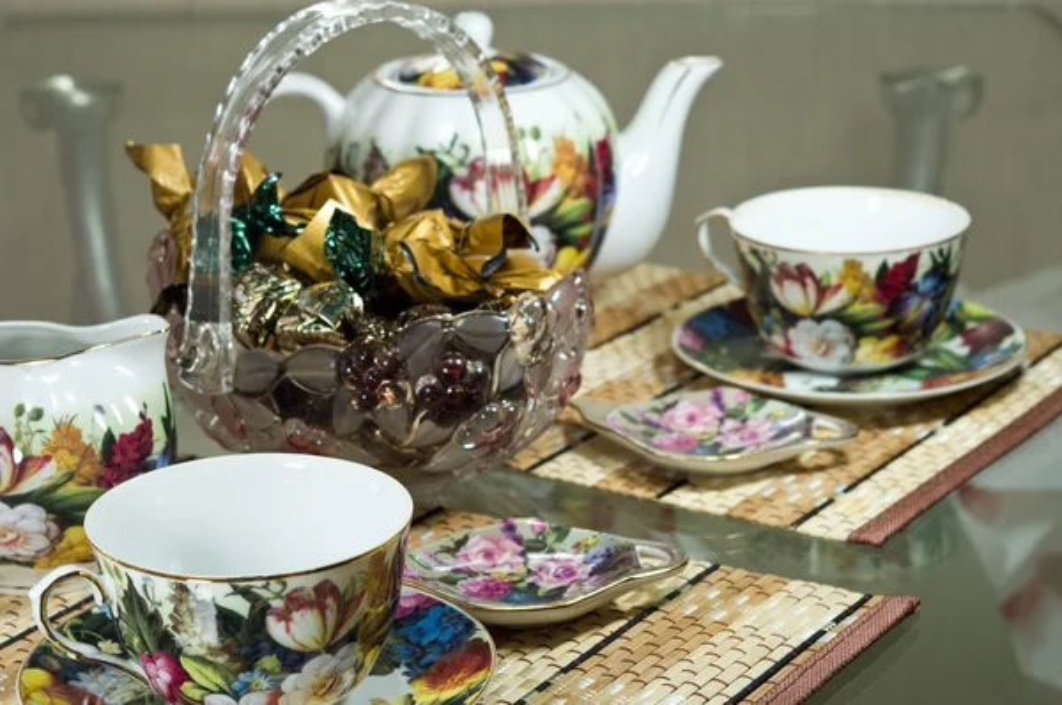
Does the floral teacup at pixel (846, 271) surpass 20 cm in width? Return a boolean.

False

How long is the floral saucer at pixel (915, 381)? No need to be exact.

Approx. 16 cm.

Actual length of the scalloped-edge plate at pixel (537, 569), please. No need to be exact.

Approx. 11 cm.

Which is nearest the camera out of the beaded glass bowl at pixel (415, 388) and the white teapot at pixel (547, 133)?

The beaded glass bowl.

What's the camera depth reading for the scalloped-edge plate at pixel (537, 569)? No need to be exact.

Approx. 97 cm.

